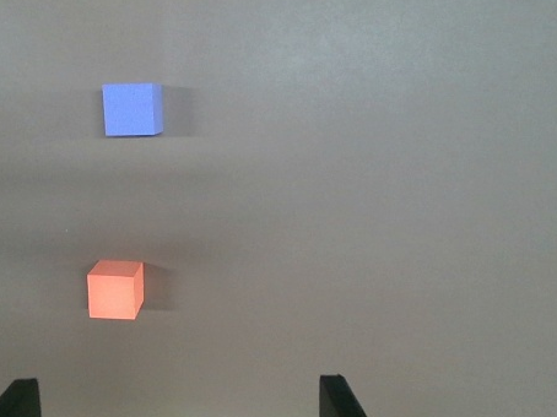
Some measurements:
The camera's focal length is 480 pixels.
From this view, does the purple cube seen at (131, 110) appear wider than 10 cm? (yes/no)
No
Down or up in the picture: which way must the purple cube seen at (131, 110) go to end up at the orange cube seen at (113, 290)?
Down
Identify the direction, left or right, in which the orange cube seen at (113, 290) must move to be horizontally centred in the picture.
Right
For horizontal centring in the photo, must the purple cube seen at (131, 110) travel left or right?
Right
